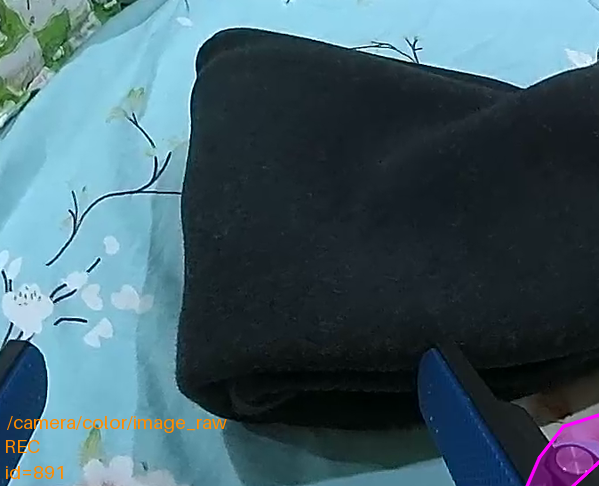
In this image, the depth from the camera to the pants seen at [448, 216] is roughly 178 mm.
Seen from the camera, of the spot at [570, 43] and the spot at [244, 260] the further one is the spot at [570, 43].
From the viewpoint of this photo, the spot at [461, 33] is 361 mm away.
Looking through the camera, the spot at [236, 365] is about 138 mm away.
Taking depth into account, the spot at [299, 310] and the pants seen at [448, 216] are 65 mm apart.
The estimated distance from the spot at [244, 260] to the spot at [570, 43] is 352 mm.
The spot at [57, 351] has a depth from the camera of 191 mm.
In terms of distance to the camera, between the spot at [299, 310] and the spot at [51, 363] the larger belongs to the spot at [51, 363].
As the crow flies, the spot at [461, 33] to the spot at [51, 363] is 335 mm.
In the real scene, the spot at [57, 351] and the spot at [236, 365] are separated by 92 mm, point to point.
